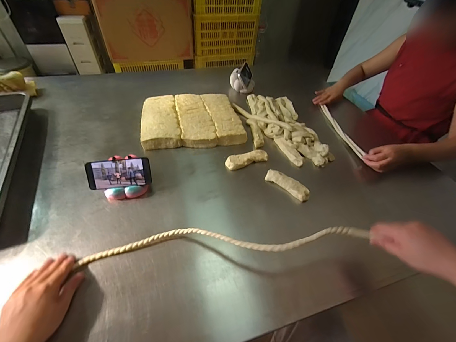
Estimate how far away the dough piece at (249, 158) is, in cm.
71.1
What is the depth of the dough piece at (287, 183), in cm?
65.4
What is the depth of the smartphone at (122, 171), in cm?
59.1
